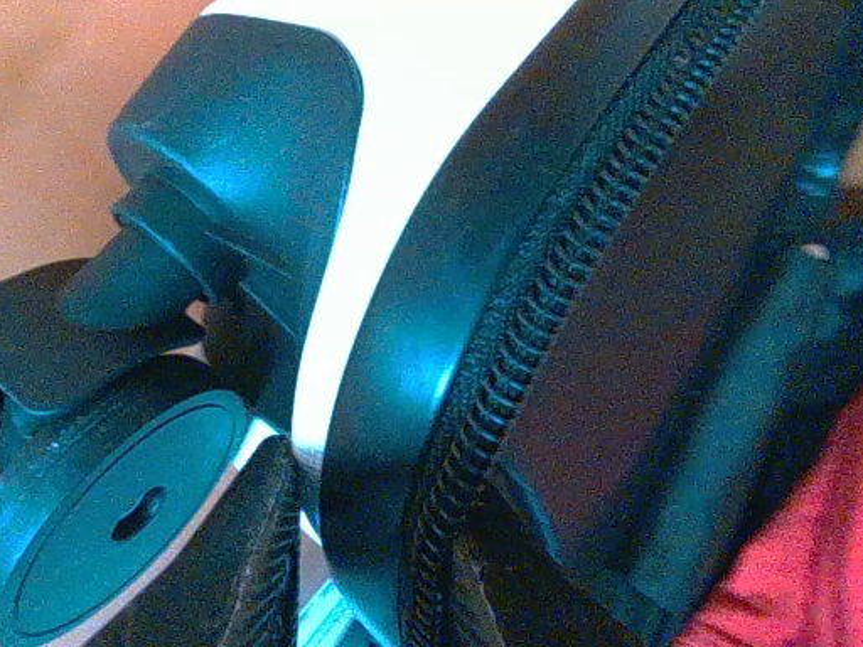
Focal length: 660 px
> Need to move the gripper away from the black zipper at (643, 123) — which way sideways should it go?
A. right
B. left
B. left
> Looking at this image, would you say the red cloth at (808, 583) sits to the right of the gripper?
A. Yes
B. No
A. Yes
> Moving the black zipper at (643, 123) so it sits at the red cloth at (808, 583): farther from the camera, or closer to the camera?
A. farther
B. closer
A. farther
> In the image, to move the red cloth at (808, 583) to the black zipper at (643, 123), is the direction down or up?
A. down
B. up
B. up
